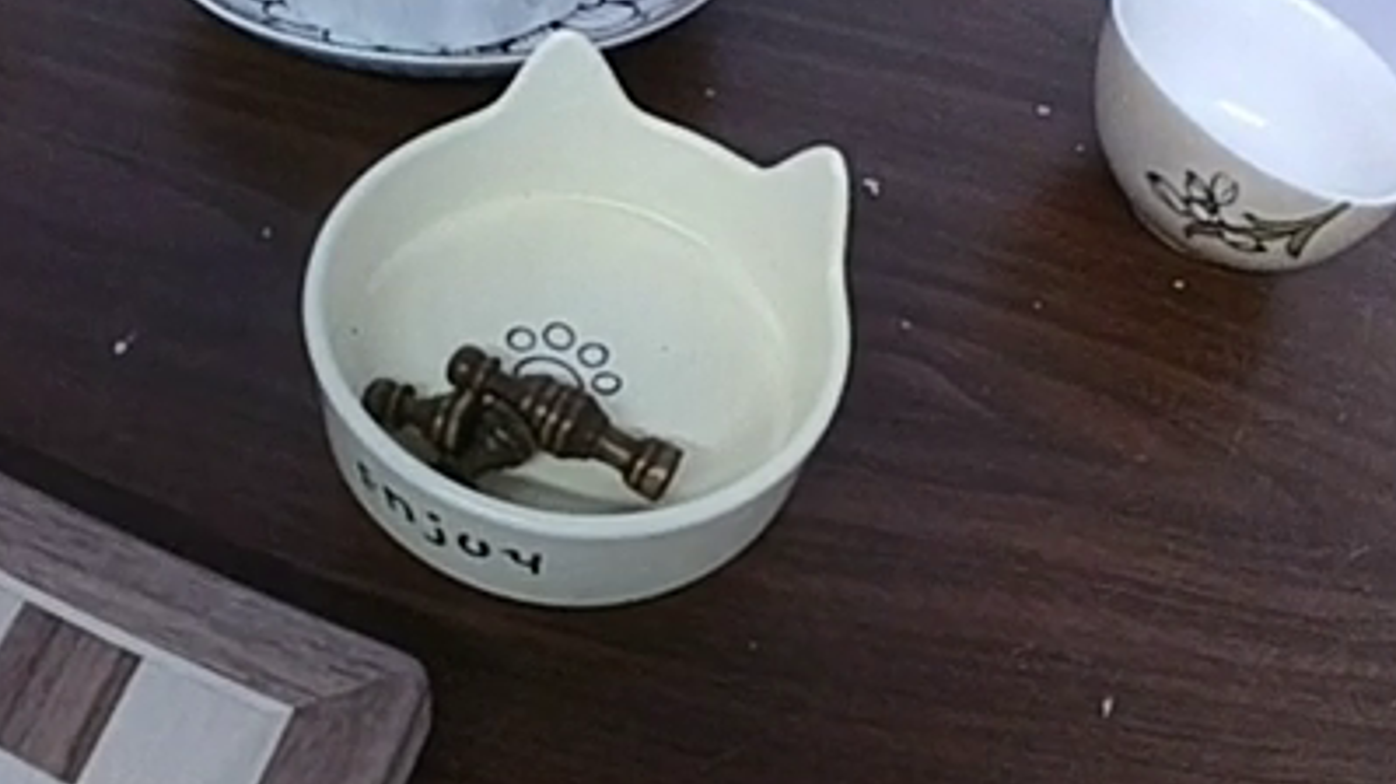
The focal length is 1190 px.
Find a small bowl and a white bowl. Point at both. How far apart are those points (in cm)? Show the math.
Small bowl: pixel (1289, 134), depth ≈ 36.5 cm
White bowl: pixel (561, 229), depth ≈ 31.9 cm
Difference across the image ≈ 25.4 cm
Depth difference = 36.5 - 31.9 = 4.6 cm
Total distance = √(difference across the image² + depth difference²) = √(25.4² + 4.6²) = 25.8 cm
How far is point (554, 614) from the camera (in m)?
0.265
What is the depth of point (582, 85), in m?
0.301
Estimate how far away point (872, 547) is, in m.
0.285
